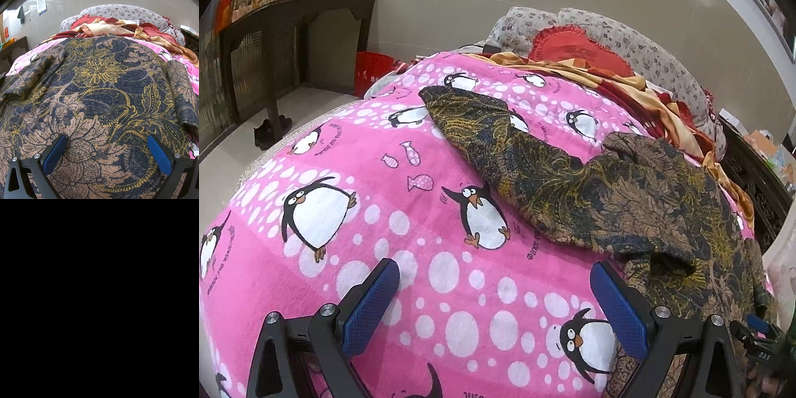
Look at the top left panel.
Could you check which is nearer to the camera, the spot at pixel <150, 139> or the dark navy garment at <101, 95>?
spot at pixel <150, 139>
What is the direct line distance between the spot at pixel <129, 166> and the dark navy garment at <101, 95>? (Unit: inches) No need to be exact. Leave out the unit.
4
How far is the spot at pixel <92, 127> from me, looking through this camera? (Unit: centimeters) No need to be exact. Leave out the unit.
11
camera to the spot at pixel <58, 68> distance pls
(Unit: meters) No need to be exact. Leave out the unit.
0.21
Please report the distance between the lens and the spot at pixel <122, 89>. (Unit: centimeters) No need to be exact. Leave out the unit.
14
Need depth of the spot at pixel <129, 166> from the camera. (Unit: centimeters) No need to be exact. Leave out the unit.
8
